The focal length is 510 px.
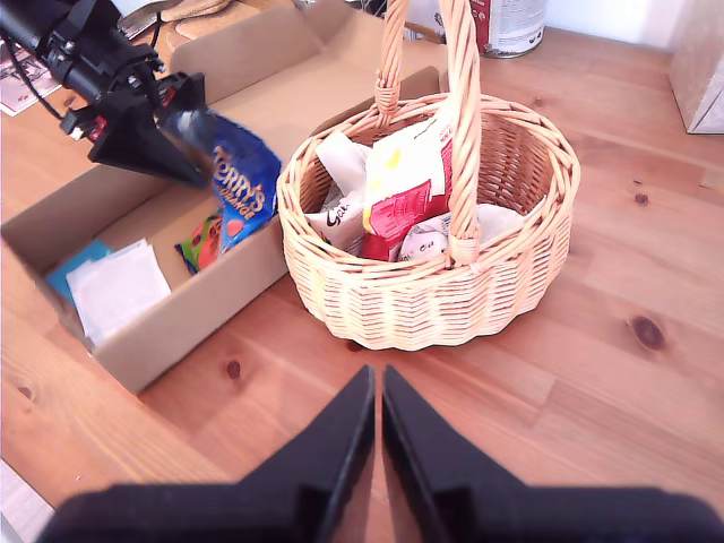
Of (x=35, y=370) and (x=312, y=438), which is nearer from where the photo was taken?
(x=312, y=438)

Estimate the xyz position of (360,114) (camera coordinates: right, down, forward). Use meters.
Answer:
(-0.008, -0.130, 0.417)

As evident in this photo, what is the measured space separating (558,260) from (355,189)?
160 mm

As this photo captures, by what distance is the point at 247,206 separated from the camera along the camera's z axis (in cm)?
44.7

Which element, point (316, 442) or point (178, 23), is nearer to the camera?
point (316, 442)

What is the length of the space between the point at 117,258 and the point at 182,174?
5.57 inches

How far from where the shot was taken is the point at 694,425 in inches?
14.04

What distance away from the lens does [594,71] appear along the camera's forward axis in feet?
2.023

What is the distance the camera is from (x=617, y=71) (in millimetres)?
612

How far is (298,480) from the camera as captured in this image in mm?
79

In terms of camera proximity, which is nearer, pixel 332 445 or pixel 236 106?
pixel 332 445

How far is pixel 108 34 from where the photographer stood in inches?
15.55

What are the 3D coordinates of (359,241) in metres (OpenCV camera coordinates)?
(-0.008, -0.025, 0.384)

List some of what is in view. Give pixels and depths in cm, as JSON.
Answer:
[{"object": "basket", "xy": [454, 299], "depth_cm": 33.0}, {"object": "pale whitish bag", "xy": [337, 171], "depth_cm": 40.1}, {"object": "tin", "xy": [509, 23], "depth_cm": 61.4}, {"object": "blue bag", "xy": [233, 197], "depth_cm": 45.9}, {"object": "cream-and-red bag", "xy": [407, 192], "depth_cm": 34.5}, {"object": "box", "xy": [170, 324], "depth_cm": 39.1}]

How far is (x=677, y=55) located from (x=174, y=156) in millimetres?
546

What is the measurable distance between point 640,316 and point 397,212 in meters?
0.221

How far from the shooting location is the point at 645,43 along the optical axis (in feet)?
2.098

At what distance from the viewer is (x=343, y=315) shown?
366mm
